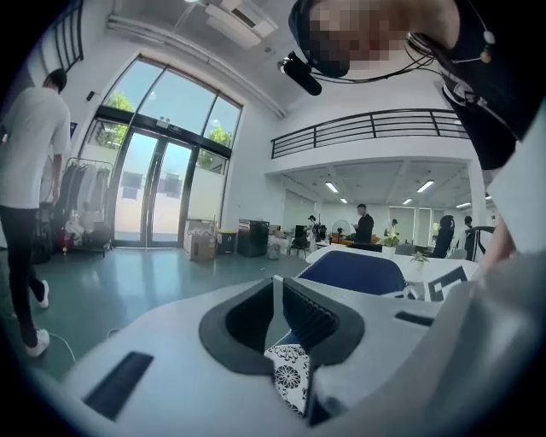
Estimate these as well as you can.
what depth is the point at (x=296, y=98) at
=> 358.0 centimeters
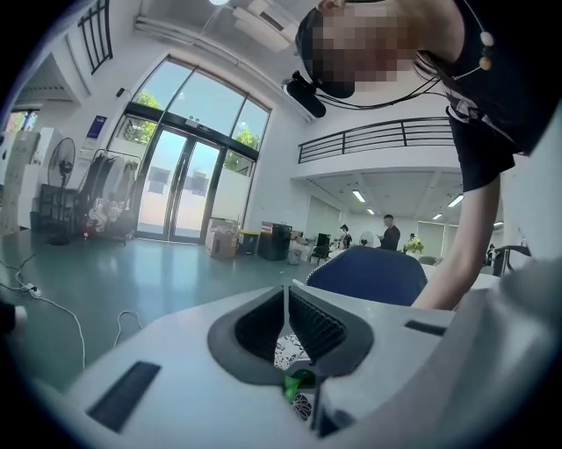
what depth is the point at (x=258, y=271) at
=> 212.5 centimeters
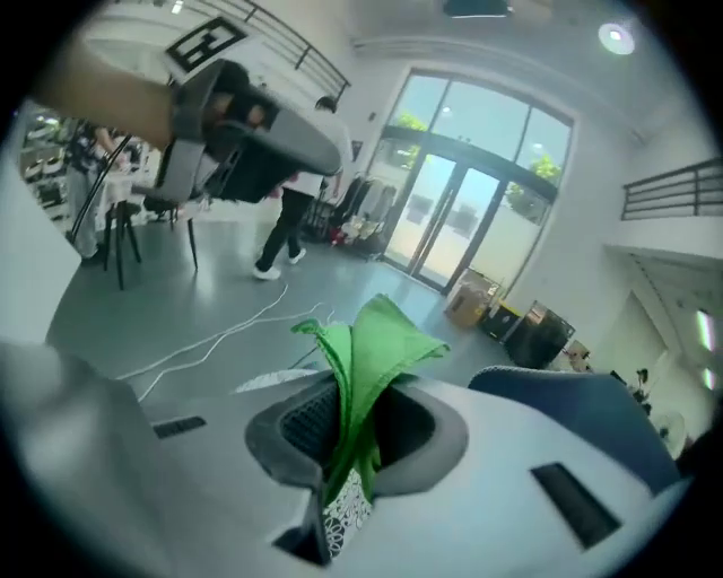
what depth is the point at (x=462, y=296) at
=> 215.6 centimeters
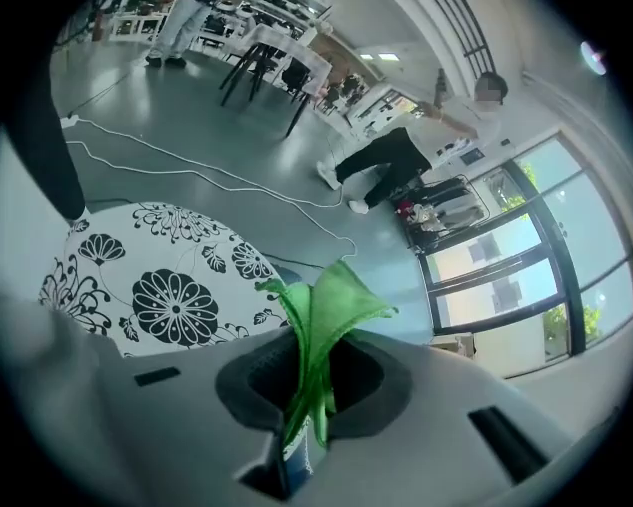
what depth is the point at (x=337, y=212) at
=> 123.3 centimeters
